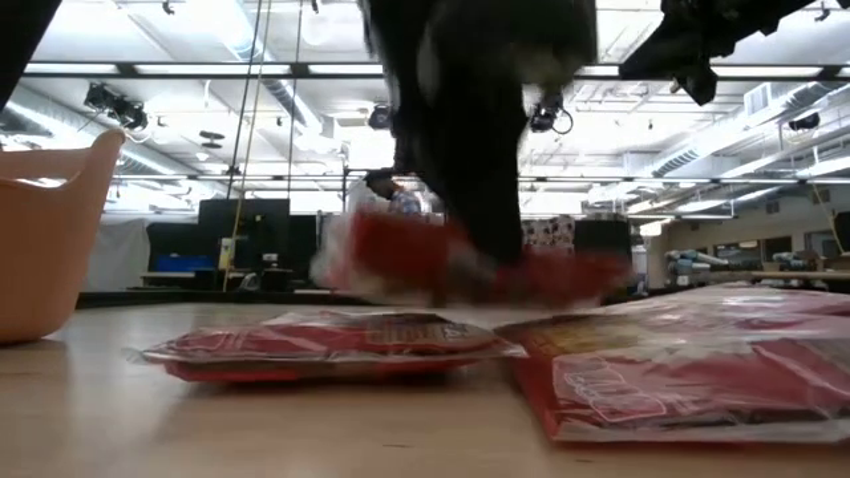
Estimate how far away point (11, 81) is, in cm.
36.4
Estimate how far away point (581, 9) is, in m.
0.14
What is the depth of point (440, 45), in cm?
13.3
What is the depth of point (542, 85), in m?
0.26
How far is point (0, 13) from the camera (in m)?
0.33
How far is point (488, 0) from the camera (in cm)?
13.3
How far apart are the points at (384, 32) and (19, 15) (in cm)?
33.7
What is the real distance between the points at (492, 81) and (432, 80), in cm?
5.6
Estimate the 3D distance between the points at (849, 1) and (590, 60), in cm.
39.6
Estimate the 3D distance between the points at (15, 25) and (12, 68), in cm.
3.6
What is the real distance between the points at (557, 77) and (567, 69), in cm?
1.0
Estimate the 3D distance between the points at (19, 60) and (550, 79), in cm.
42.7
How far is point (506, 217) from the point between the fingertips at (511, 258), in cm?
2.4
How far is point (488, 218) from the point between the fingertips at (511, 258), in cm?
2.8
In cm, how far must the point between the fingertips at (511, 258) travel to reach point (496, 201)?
3.3
